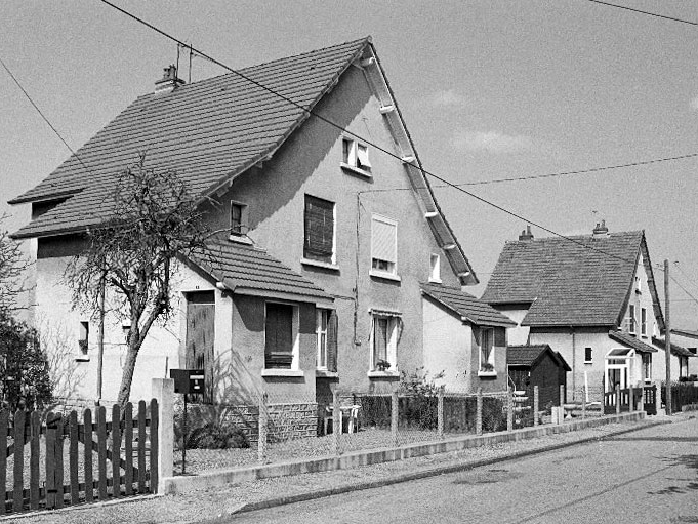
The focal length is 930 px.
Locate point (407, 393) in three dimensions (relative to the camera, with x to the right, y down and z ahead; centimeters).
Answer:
(168, 376, 2652)

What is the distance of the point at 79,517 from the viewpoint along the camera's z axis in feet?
36.4

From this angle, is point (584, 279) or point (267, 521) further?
point (584, 279)

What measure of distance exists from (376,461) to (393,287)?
10312 millimetres

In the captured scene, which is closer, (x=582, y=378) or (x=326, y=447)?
(x=326, y=447)

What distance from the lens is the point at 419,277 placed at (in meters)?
28.7

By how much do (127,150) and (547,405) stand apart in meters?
18.8

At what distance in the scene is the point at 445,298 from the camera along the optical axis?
28.2m

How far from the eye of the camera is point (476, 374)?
1114 inches

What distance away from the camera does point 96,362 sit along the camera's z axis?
831 inches

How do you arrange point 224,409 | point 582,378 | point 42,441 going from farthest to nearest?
point 582,378, point 224,409, point 42,441

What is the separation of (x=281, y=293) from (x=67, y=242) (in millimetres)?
5764

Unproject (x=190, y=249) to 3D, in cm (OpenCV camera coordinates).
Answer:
(-302, -23, 1766)

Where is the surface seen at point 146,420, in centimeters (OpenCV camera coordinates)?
(-282, 221, 1288)

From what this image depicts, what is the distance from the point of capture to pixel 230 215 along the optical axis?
21202 mm

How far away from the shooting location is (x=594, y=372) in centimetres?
4466

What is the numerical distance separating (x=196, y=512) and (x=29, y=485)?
214cm

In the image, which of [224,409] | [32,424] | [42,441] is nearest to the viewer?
[32,424]

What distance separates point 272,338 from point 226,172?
3.90 metres

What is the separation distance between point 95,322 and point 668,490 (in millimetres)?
13012

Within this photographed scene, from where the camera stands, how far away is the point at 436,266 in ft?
97.7

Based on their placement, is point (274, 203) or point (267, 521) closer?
point (267, 521)

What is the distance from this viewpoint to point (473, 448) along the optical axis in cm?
2061
